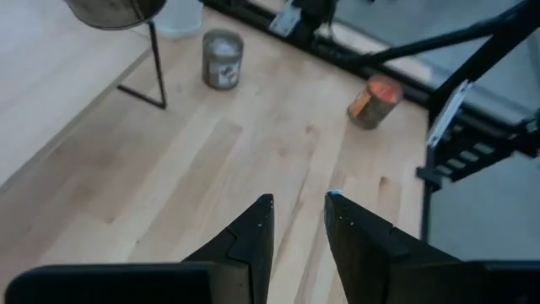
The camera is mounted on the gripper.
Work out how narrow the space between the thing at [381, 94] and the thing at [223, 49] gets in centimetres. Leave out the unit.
23.8
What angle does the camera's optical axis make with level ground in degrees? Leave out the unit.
57
